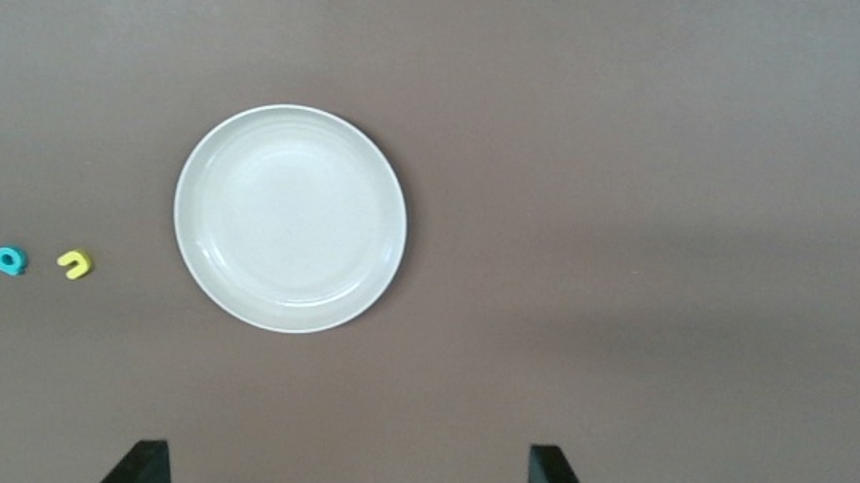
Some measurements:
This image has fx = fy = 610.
Query: How far does the hand need to go straight ahead to be even with the plate at x=287, y=202?
Result: Roughly 383 mm
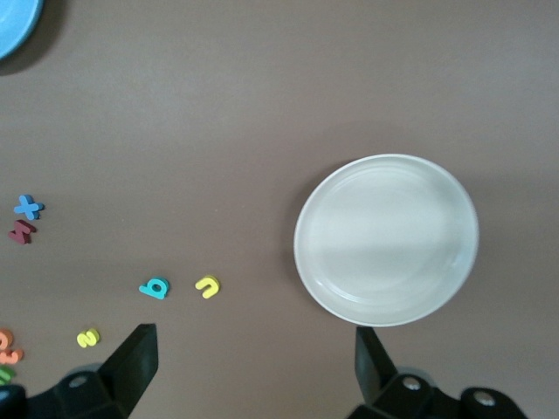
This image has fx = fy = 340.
Query: How far does the hand need to go straight ahead to be even with the plate at x=385, y=246?
Result: Roughly 227 mm
